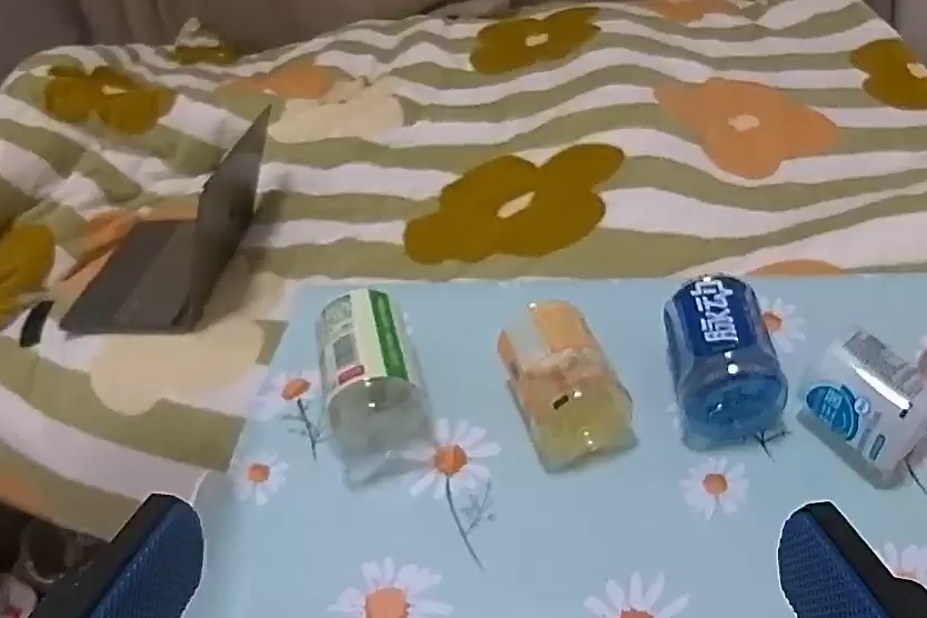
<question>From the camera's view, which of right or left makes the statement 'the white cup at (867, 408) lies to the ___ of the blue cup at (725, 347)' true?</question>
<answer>Right</answer>
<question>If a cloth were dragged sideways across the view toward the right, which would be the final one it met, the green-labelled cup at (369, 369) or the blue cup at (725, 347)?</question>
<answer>The blue cup</answer>
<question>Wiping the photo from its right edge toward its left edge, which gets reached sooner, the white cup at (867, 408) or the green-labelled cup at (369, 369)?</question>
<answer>The white cup</answer>
